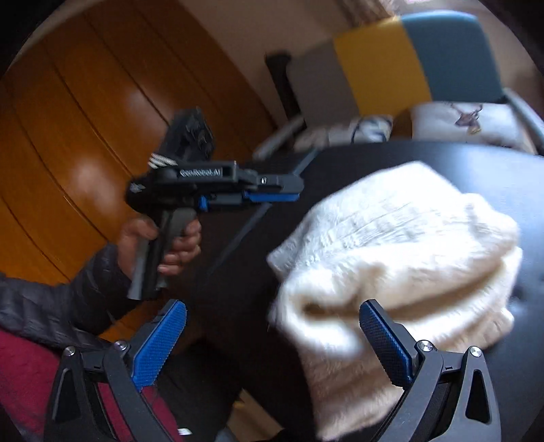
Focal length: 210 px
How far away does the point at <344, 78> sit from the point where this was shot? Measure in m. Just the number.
0.768
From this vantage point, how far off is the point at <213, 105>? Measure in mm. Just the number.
1207
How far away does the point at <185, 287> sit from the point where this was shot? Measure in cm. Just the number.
43.9
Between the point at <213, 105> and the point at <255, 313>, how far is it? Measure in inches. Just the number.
56.2
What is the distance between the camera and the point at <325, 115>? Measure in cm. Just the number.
100.0
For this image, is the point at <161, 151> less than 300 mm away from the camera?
Yes.
